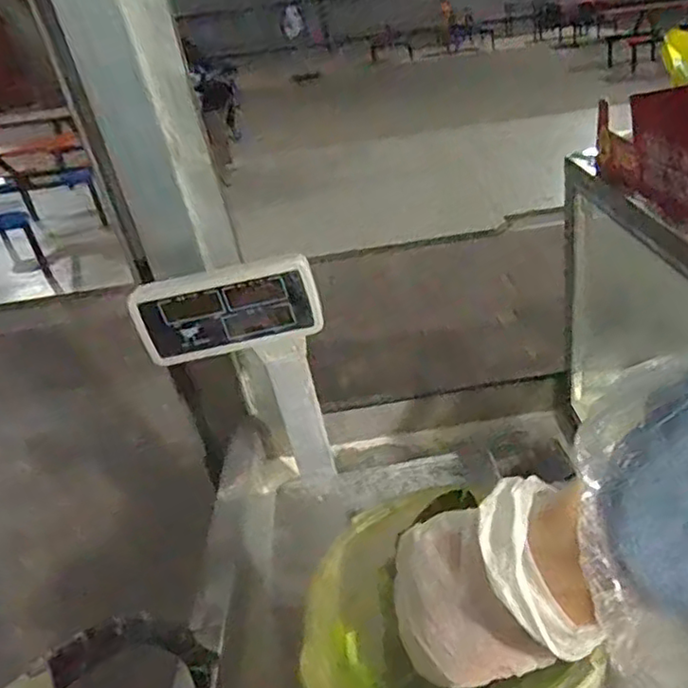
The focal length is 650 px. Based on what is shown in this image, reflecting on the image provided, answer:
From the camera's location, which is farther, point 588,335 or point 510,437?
point 510,437

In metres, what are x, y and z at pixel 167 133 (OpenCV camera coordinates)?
(-0.251, -0.303, 1.044)

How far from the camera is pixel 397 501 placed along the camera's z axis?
0.363 m

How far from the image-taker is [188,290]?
0.832 m

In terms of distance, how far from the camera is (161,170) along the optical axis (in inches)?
41.95

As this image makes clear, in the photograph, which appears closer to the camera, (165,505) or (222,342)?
(222,342)

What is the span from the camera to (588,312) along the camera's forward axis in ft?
3.340

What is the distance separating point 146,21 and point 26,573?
190.3 centimetres

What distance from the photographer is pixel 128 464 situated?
269.5 cm

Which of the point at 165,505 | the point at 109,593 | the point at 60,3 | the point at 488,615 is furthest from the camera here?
the point at 165,505

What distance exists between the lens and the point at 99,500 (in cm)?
252.7

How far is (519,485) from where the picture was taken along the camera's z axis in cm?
25.6

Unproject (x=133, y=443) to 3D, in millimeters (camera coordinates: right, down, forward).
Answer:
(-839, 427, 2777)

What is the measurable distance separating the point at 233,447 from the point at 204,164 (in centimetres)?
45.5

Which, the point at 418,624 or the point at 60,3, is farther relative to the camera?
the point at 60,3

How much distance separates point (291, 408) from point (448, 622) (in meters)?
0.648

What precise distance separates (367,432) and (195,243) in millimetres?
427

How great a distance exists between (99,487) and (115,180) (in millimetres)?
1844

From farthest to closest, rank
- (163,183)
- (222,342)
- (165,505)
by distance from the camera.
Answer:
(165,505), (163,183), (222,342)

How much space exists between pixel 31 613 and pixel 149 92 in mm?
1697

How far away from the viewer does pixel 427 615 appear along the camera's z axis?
270 mm

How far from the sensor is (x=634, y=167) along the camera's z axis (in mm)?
753

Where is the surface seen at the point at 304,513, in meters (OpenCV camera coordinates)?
(-0.049, 0.230, 0.864)
